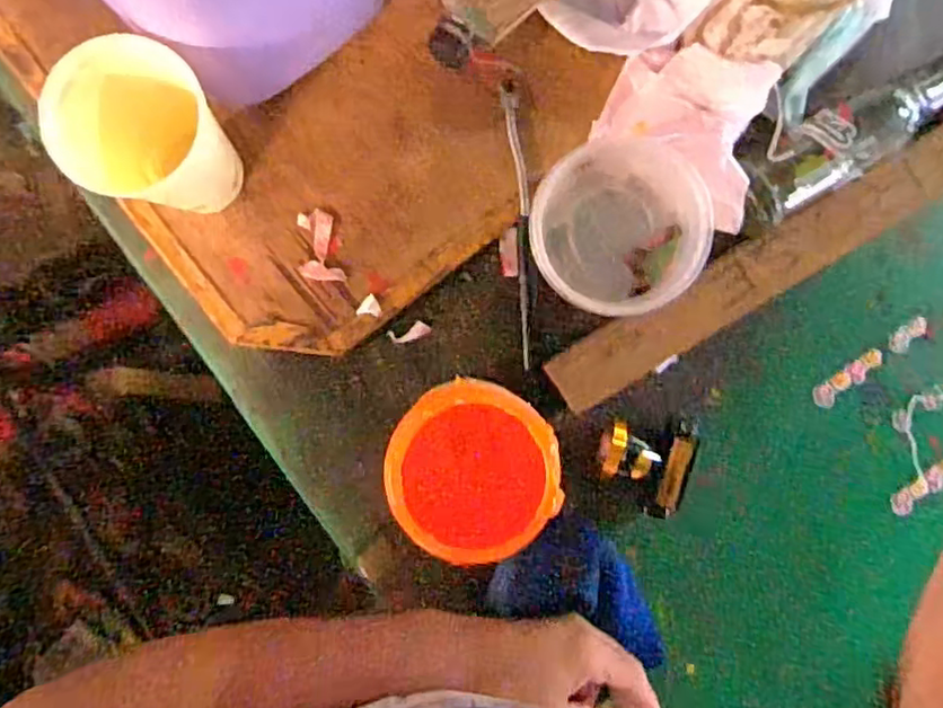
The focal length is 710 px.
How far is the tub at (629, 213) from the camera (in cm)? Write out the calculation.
Opposite edges: (529, 227), (714, 227)
True size ≈ 12.6 cm
Apparent size = 714 − 529 = 185 px
Depth = focal length × true size ÷ apparent size = 710 × 12.6 ÷ 185 = 48.4 cm
